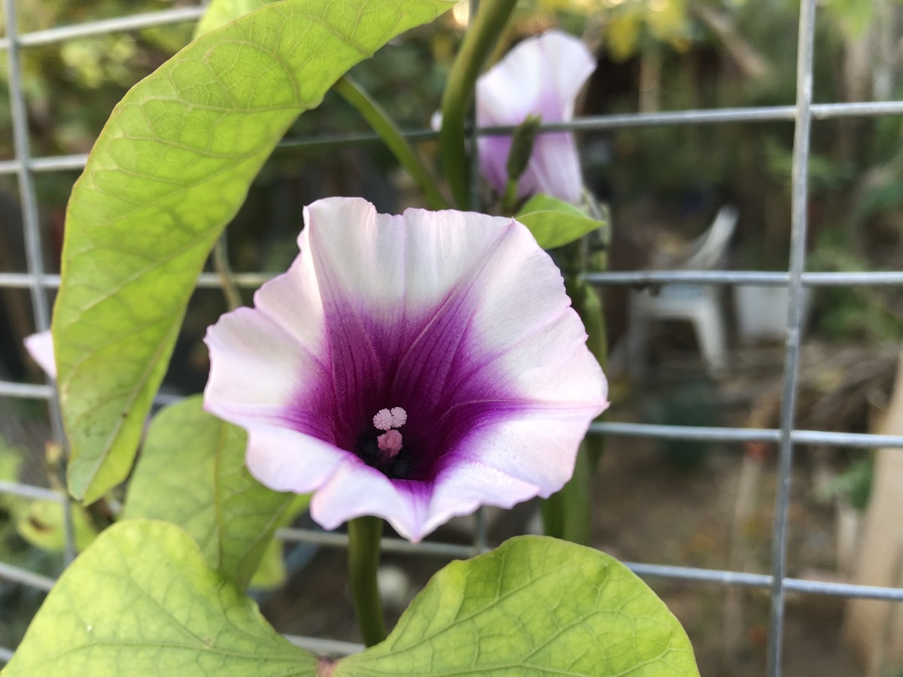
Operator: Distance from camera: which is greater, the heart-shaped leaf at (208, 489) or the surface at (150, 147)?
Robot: The heart-shaped leaf at (208, 489)
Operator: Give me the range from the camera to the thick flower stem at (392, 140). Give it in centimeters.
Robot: About 16.7 centimeters
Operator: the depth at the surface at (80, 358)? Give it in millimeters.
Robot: About 159 millimeters
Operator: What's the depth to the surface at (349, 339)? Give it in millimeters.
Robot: About 144 millimeters
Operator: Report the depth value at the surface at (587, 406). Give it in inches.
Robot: About 5.1 inches
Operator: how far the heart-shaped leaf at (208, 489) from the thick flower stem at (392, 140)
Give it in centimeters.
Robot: About 6.8 centimeters
